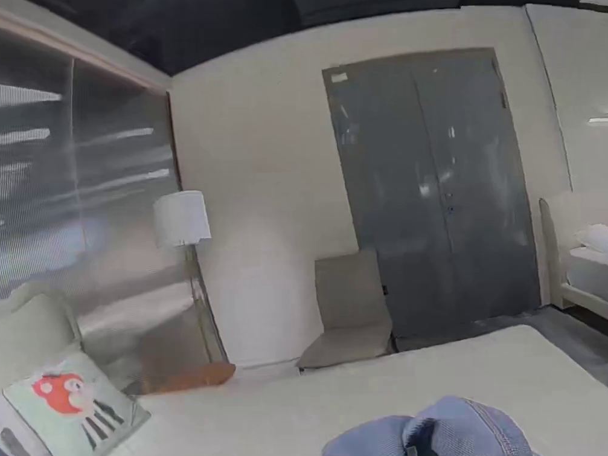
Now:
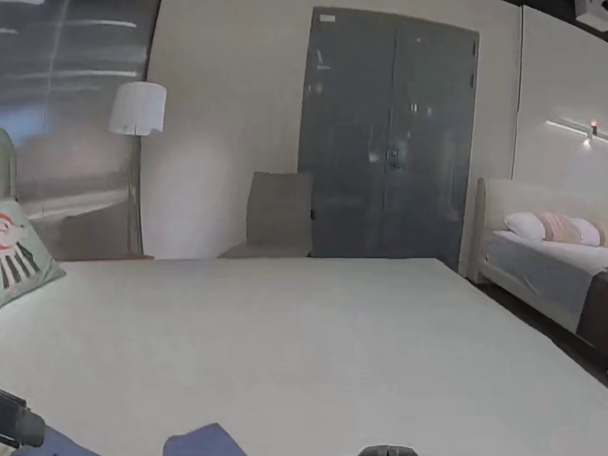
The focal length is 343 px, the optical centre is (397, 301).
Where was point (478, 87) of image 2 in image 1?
[511, 104]
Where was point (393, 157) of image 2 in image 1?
[449, 199]
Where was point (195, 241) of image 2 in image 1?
[272, 329]
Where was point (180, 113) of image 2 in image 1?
[224, 211]
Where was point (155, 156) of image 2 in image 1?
[211, 253]
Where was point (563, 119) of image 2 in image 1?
[603, 111]
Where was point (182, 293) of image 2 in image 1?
[276, 443]
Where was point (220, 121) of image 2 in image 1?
[265, 208]
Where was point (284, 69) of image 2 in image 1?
[314, 140]
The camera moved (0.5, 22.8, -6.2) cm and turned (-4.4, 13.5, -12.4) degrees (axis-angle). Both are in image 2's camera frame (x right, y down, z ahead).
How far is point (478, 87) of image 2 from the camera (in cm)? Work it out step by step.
Match in image 1: (511, 104)
Lens distortion: too large to triangulate
Estimated depth ≈ 257.5 cm
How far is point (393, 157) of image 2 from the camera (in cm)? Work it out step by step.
Match in image 1: (449, 199)
Lens distortion: too large to triangulate
Estimated depth ≈ 265.2 cm
